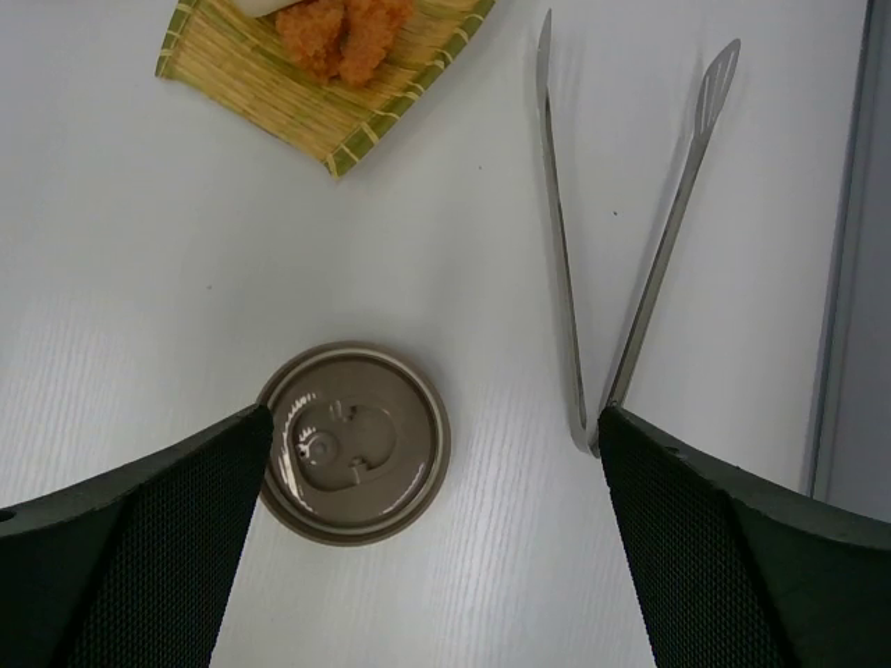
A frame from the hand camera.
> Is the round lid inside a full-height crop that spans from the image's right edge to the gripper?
no
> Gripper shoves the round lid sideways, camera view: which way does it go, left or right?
left
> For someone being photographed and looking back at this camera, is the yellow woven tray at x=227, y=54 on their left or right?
right
